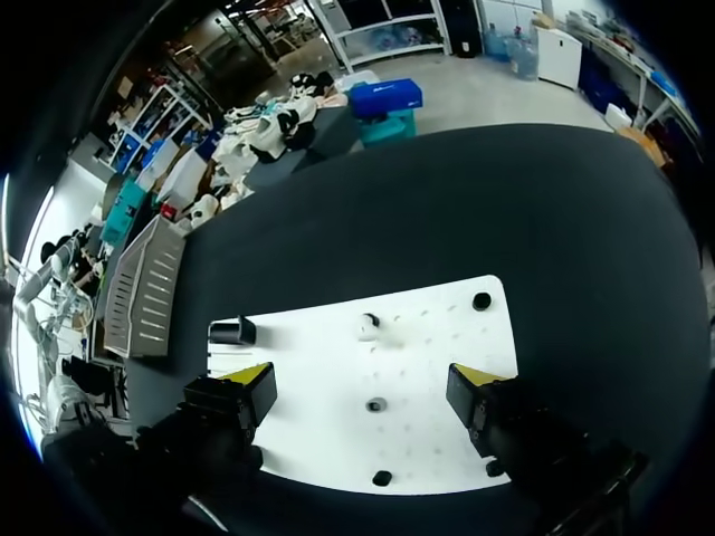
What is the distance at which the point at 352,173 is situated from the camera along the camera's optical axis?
24.2cm

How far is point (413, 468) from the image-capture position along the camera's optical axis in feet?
0.412

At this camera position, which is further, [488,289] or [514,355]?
[488,289]

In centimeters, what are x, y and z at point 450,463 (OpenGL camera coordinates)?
(6.1, -12.8, -11.9)

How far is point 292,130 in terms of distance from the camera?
0.499 m

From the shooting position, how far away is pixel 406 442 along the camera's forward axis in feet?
0.443

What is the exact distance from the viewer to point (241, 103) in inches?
107.21

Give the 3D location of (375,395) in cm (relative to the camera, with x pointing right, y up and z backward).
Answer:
(1.0, -8.3, -15.4)

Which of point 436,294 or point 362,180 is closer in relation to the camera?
point 436,294

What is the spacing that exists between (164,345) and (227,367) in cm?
19.0

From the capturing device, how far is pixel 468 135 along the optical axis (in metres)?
0.209

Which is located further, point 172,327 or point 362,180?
point 172,327

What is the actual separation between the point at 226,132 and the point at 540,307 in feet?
4.702

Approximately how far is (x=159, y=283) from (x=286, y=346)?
28.8 centimetres

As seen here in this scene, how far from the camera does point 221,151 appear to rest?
36.54 inches

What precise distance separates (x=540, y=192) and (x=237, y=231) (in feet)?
1.173

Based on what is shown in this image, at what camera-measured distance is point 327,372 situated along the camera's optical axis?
0.172m
